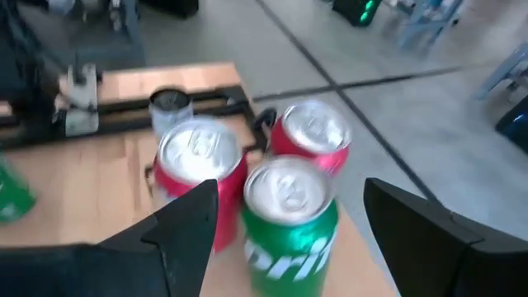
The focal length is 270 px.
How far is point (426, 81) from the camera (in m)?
2.410
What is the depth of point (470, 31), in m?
3.385
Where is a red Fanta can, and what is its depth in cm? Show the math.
Position in the image: (310, 130)
Edges: (277, 120), (348, 147)
Size in pixels = √((348 - 277)² + (147 - 120)²) = 76 px
Physical size ≈ 5.7 cm
Depth = focal length · physical size / size in pixels = 270 · 5.7 / 76 = 20.2 cm
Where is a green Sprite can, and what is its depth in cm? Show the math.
Position in the image: (290, 209)
Edges: (246, 226), (336, 226)
Size in pixels = 336 - 246 = 90 px
Physical size ≈ 5.5 cm
Depth = focal length · physical size / size in pixels = 270 · 5.5 / 90 = 16.5 cm
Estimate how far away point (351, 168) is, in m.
1.582
